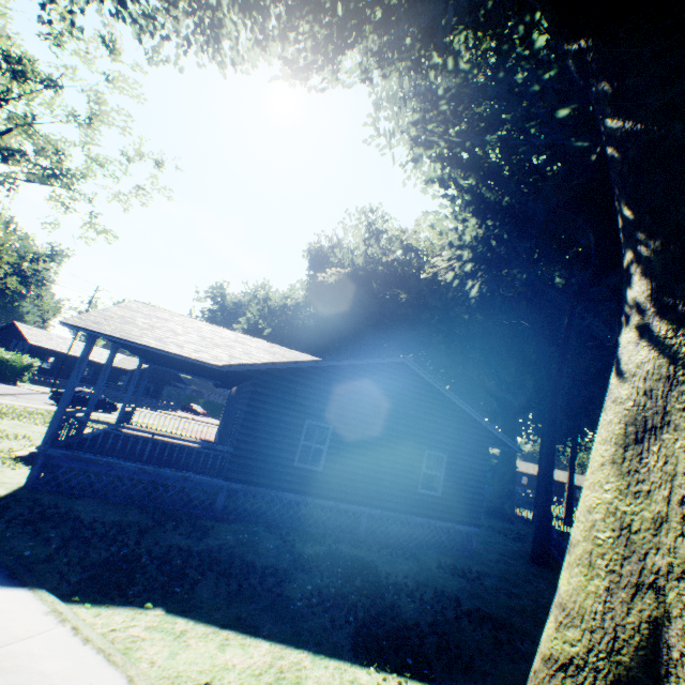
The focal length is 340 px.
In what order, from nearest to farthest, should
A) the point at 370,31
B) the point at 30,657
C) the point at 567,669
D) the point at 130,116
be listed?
the point at 30,657, the point at 567,669, the point at 370,31, the point at 130,116

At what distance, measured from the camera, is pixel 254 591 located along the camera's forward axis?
6.89 meters

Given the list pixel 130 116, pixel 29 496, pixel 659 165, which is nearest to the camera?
pixel 659 165

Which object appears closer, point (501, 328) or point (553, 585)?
point (553, 585)

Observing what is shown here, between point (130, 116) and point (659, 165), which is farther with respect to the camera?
point (130, 116)

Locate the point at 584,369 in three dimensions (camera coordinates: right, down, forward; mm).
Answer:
(17098, 1925, 24156)

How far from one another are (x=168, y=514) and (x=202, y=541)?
1.93m

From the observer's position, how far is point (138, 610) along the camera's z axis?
5.45m

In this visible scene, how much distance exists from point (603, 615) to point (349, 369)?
30.2ft

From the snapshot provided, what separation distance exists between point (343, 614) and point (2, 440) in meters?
14.6

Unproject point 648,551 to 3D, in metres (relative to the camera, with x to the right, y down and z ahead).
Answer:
(4.17, 2.86, 4.68)

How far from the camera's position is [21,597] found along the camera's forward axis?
16.2 feet

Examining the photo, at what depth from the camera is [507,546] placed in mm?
17109

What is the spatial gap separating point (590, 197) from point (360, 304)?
54.0 feet

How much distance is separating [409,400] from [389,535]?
496cm

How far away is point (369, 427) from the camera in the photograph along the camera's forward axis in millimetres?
12828

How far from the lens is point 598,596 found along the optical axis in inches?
194

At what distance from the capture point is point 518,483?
7606 cm

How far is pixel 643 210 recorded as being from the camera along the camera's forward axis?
6.43 metres

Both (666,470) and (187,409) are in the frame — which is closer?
(666,470)

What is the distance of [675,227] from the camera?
19.1ft

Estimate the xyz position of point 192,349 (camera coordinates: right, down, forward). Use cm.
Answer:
(-497, 23, 1132)

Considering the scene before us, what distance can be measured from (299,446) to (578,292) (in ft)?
47.1
